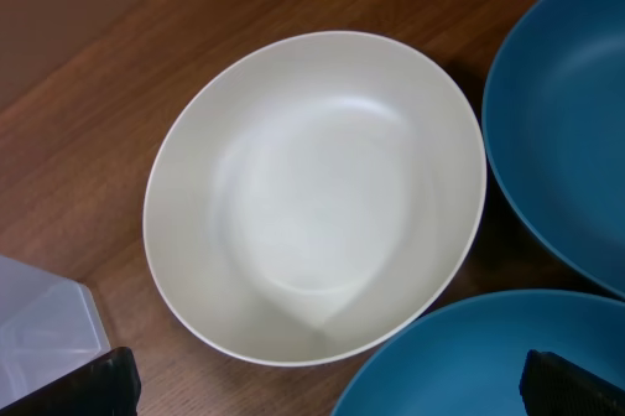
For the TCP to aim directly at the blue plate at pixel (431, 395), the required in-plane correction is 0.046 meters right and 0.096 meters down.
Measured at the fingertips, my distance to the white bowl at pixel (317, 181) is 0.193 meters.
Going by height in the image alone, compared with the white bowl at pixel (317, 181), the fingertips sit lower.
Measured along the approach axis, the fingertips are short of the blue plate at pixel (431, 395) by 0.079 meters.
